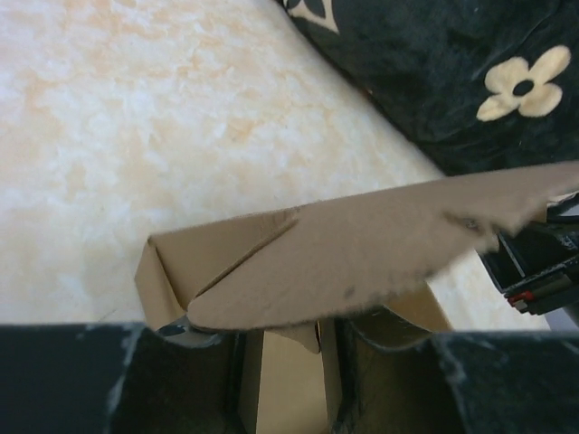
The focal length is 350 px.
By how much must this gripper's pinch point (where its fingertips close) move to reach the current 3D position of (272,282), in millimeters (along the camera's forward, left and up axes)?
(-58, 6, 2)

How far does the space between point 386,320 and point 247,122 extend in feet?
1.243

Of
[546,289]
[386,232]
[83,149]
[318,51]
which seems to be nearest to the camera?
[386,232]

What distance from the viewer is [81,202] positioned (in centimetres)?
28.9

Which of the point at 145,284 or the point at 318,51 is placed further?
the point at 318,51

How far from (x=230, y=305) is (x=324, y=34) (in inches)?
20.30

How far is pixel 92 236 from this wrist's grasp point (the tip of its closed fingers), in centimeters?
21.3

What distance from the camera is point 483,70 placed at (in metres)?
0.465

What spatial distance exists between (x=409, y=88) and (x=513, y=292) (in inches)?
13.05

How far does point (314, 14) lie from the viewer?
501 millimetres

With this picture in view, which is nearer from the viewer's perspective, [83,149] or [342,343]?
[342,343]

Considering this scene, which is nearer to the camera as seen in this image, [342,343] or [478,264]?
[342,343]

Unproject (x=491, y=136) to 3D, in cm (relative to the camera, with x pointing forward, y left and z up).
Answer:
(51.8, -29.2, 12.1)

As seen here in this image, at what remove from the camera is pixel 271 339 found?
1.059 feet

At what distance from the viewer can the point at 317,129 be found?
1.622ft

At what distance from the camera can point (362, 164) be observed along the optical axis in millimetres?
525

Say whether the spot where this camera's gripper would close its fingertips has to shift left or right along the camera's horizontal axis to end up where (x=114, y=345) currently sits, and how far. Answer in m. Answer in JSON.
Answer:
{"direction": "left", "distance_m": 0.018}

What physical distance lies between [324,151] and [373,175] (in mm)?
92

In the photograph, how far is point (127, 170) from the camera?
32.1 cm

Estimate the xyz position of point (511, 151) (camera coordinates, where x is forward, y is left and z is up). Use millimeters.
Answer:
(524, -325, 99)

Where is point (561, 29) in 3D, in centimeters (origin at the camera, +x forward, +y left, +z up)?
(43.5, -33.2, 23.4)

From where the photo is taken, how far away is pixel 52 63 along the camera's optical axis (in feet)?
1.047

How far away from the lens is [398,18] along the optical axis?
0.442 meters

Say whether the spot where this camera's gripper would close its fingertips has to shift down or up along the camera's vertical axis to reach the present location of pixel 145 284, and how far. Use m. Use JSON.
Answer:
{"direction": "down", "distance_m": 0.032}

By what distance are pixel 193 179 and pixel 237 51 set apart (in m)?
0.211

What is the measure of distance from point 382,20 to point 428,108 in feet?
0.474

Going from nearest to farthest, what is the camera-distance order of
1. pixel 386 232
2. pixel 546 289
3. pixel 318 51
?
pixel 386 232, pixel 546 289, pixel 318 51
